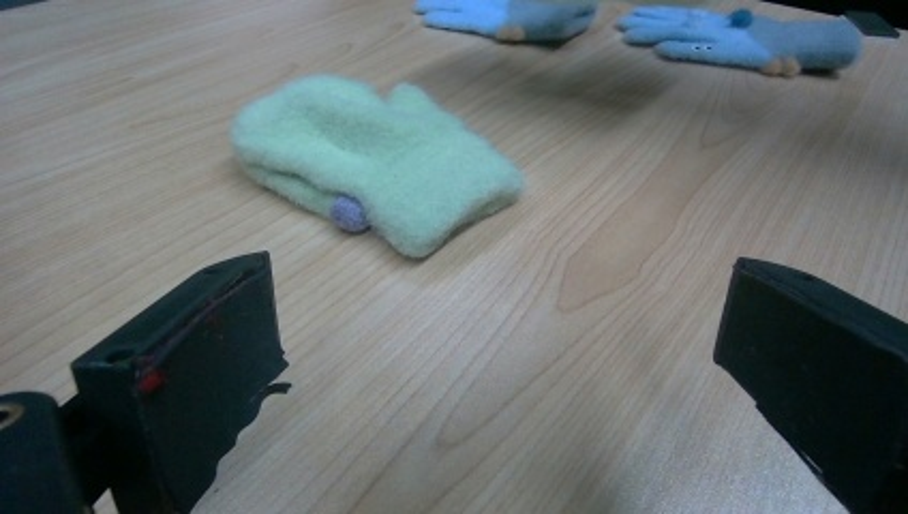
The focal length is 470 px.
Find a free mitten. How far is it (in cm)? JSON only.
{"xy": [375, 170], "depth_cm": 17.3}
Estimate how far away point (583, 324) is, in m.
0.148
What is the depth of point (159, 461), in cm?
6.1
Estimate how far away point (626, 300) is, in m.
0.155
